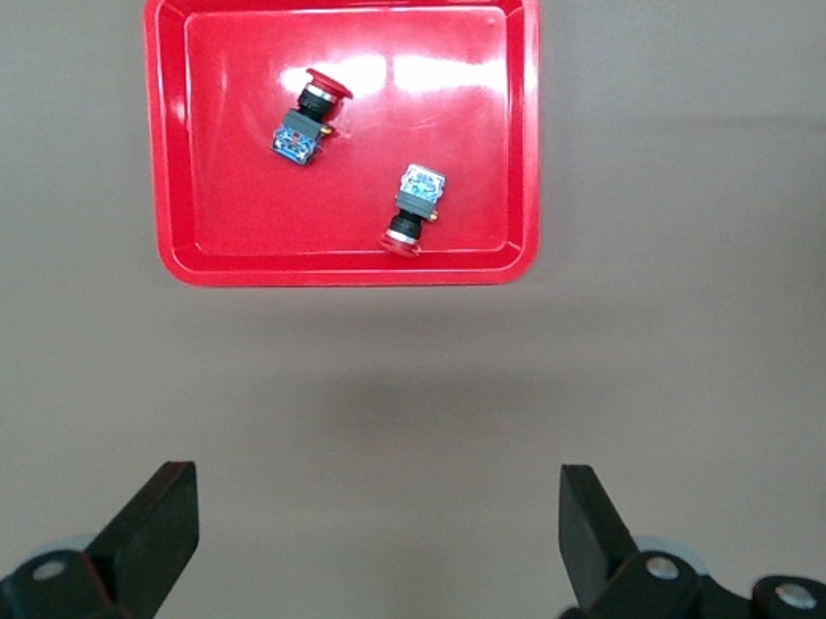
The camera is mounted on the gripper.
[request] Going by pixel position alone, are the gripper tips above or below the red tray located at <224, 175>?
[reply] In the camera image, the gripper tips are below the red tray located at <224, 175>.
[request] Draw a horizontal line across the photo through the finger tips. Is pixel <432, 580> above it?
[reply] Nope.
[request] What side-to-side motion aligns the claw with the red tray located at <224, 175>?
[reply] Maybe 16.8 centimeters left.
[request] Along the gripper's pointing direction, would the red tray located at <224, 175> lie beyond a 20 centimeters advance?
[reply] yep
